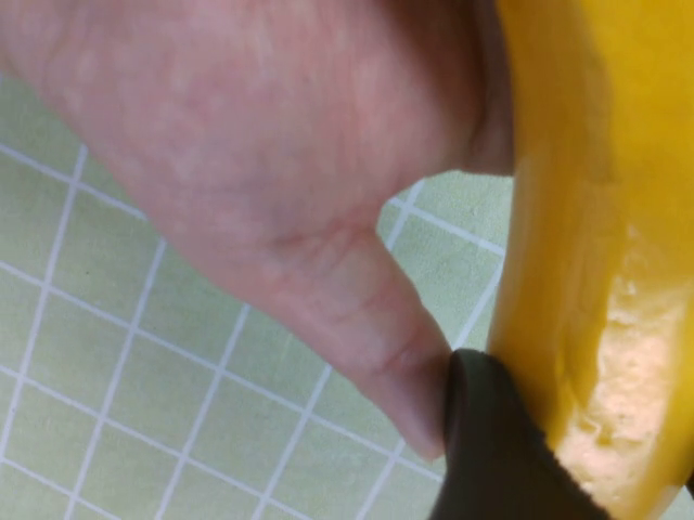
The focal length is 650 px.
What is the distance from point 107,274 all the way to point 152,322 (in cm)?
2.7

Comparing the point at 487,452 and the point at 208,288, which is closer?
the point at 487,452

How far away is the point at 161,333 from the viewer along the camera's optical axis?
28.2 centimetres

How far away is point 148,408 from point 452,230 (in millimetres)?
161

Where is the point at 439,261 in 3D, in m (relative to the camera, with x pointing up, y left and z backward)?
(0.003, -0.037, -0.252)

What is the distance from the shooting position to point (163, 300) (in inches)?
10.87

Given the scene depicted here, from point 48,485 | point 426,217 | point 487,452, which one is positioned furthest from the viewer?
point 48,485

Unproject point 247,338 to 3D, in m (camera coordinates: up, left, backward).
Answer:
(-0.029, 0.040, -0.272)

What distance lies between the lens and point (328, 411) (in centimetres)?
27.6

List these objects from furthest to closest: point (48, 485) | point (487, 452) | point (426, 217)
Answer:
1. point (48, 485)
2. point (426, 217)
3. point (487, 452)

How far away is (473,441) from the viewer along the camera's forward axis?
0.080 metres

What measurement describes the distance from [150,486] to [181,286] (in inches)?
4.37

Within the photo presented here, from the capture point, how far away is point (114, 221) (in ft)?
0.884

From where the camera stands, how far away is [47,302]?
29.3cm

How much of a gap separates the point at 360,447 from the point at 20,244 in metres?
0.173

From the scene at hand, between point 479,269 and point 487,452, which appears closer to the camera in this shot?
point 487,452

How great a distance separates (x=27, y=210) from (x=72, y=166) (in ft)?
0.107

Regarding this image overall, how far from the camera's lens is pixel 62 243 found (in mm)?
280

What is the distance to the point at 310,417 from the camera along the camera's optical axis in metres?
0.279

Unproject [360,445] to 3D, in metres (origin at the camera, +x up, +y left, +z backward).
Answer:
(-0.075, -0.007, -0.278)

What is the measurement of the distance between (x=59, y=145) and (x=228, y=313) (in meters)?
0.096

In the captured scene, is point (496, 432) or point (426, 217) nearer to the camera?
point (496, 432)

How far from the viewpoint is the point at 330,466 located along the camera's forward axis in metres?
0.286
